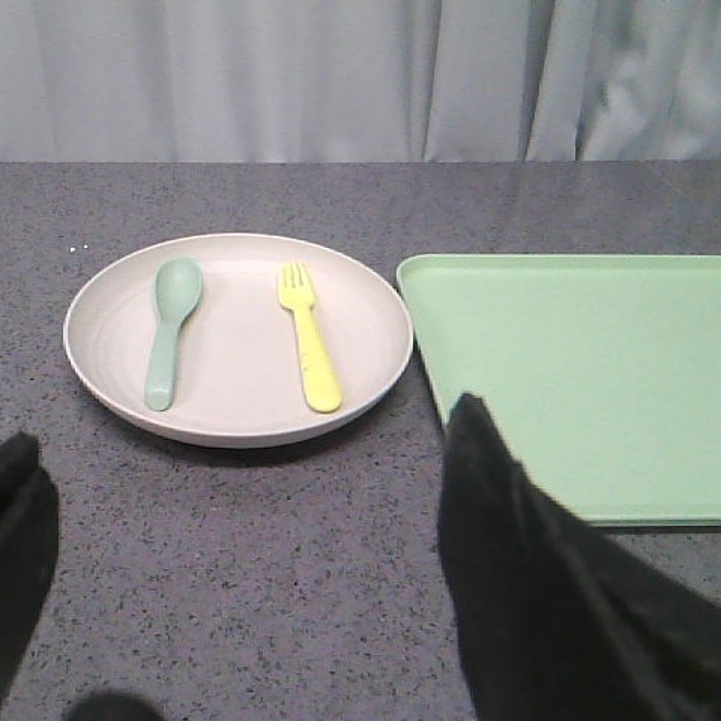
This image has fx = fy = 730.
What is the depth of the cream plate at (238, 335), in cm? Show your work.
Actual size ~ 22.0 cm
Edge pixels: (63, 340), (412, 340)
Size in the image = 412 - 63 = 349 px
Distance = focal length * actual size / size in the image = 730 * 22.0 / 349 = 46.0 cm
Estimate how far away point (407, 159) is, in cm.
78.7
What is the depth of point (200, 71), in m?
0.72
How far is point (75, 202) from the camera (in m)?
0.69
